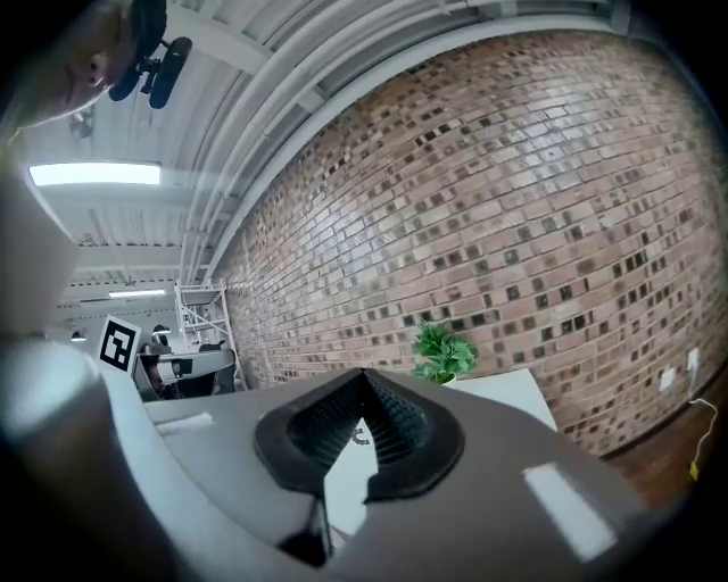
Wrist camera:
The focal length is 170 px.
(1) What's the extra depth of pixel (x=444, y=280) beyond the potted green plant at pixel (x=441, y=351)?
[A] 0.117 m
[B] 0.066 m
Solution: [A] 0.117 m
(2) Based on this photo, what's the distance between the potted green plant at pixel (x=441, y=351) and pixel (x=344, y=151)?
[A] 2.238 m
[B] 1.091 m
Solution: [B] 1.091 m
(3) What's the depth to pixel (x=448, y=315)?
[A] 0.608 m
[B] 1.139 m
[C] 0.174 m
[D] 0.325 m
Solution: [A] 0.608 m
